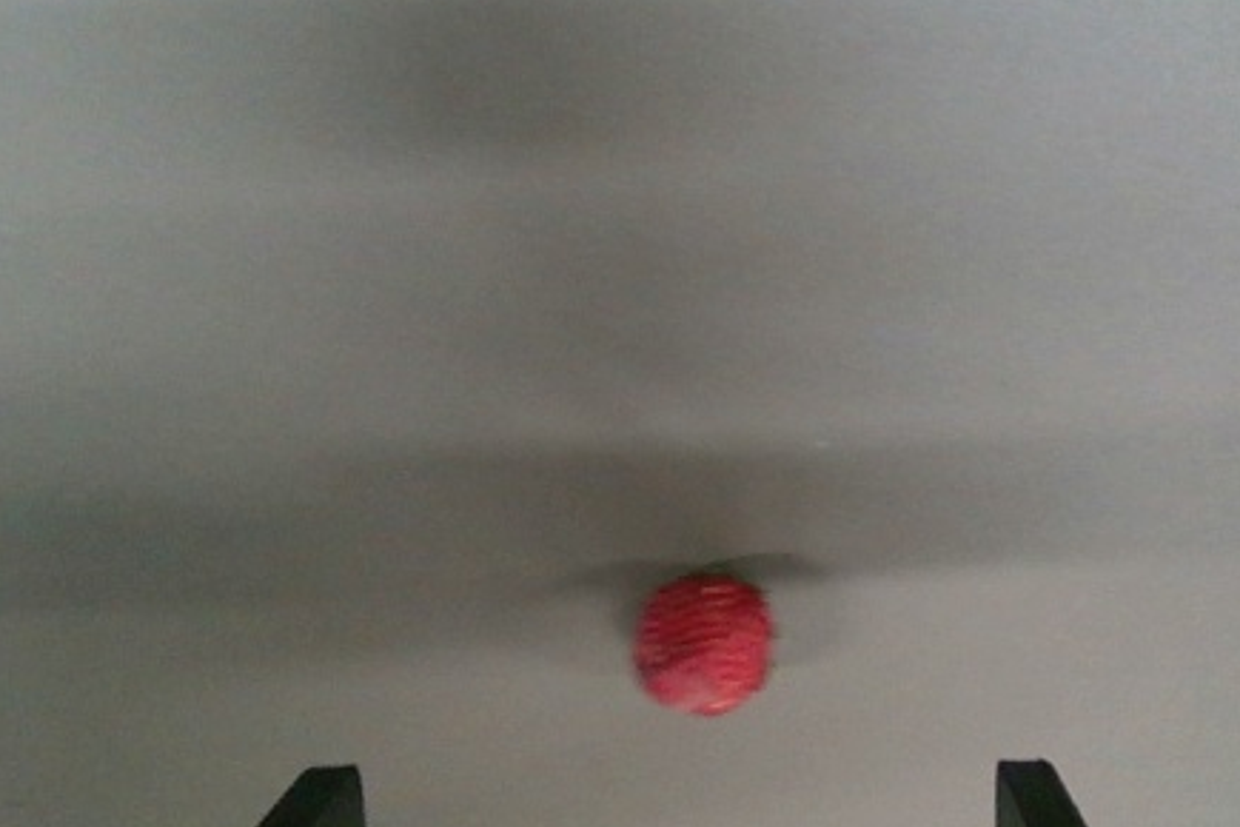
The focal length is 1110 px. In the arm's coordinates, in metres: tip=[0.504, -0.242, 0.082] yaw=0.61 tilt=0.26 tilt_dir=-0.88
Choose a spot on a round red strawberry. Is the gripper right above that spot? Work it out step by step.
Round red strawberry: pixel (702, 643)
Where the gripper would land: (694, 503)
Gap right in the image ~ 0.001 m
Gap up in the image ~ -0.019 m
Image right, in the arm's axes = (cos(yaw), sin(yaw)) = (cos(0.61), sin(0.61)) = (0.820, 0.573)
Image up, in the arm's axes = (-sin(yaw), cos(yaw)) = (-0.573, 0.820)
Move = gap right * image right + gap up * image up = 0.001 * (0.820, 0.573) + (-0.019) * (-0.573, 0.820) = (0.012, -0.015) m
New position = tip + move = (0.504, -0.242) + (0.012, -0.015) = (0.516, -0.257) m
Length of the move = sqrt(0.012**2 + (-0.015)**2) = 0.019 m
Lined up (within 0.02 m)? 0.019 < 0.02, so yes
